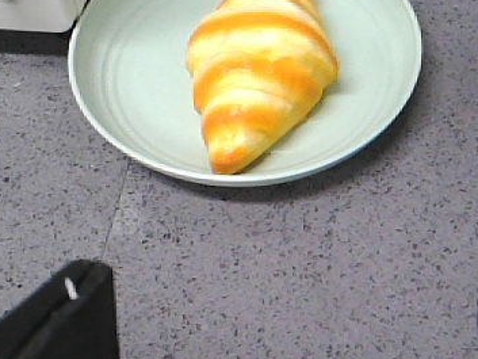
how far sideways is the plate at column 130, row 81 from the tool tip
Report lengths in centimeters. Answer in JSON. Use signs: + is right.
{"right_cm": -9.2}
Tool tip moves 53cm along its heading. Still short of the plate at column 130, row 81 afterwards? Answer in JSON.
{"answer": false}
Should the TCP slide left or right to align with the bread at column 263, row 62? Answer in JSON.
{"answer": "left"}
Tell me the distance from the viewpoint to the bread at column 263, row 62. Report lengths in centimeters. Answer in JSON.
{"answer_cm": 33.8}
